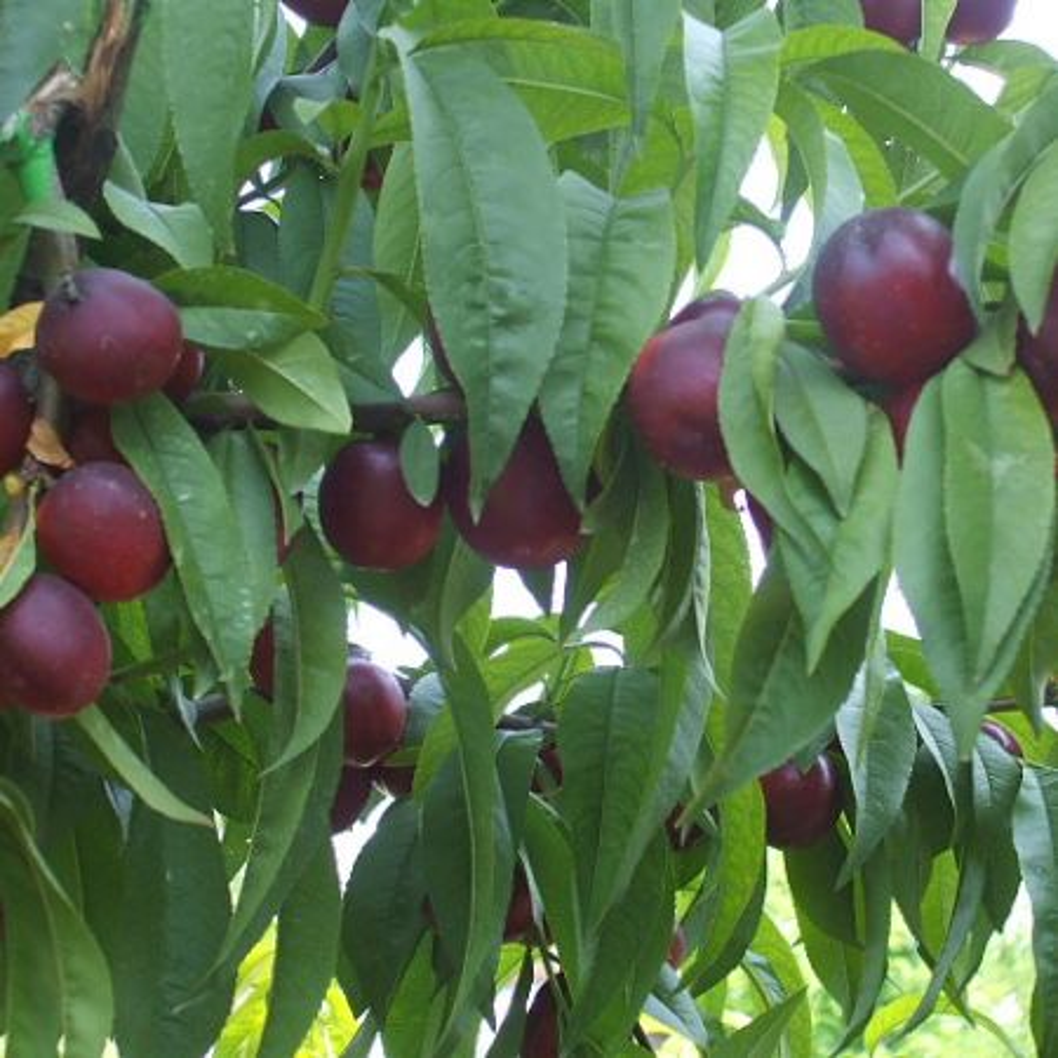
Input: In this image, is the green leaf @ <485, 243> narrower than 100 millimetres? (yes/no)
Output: yes
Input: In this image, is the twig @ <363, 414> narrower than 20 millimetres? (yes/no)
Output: yes
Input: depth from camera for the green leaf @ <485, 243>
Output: 1175 millimetres
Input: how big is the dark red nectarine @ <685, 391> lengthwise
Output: 58 millimetres
